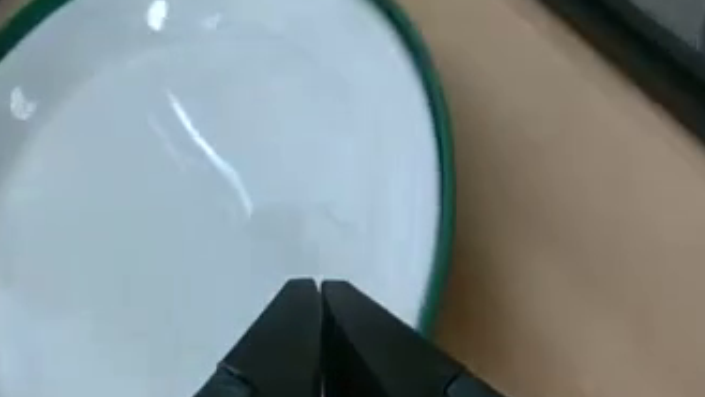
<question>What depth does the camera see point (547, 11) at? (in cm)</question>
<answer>24.6</answer>
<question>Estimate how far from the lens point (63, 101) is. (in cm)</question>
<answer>29.1</answer>
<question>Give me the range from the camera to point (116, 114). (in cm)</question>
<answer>28.2</answer>
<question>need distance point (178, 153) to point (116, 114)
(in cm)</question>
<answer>3.9</answer>
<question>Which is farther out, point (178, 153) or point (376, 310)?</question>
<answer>point (178, 153)</answer>
